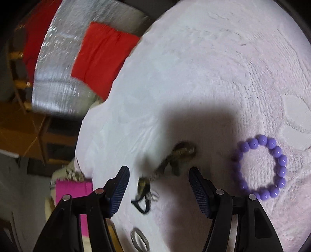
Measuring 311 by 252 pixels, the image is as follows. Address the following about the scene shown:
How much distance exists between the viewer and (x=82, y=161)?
602 millimetres

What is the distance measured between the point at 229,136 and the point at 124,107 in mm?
249

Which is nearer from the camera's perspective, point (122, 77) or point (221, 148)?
point (221, 148)

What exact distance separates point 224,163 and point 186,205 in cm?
6.5

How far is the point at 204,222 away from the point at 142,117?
18.6 centimetres

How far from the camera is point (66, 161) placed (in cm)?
94.7

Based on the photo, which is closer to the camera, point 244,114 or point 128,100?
point 244,114

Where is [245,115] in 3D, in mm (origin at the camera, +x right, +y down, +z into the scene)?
(81, -20, 87)

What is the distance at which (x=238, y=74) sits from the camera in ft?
0.299

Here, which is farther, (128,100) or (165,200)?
(128,100)

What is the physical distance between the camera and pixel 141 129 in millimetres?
204

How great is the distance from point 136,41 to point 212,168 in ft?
2.058

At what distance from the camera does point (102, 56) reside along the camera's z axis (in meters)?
0.480

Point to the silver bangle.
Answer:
(139, 239)

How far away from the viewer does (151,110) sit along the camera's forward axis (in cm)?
19.1

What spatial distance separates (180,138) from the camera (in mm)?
140

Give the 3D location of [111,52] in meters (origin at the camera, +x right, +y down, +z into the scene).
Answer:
(-0.239, -0.435, 0.466)

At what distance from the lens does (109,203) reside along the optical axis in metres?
0.069
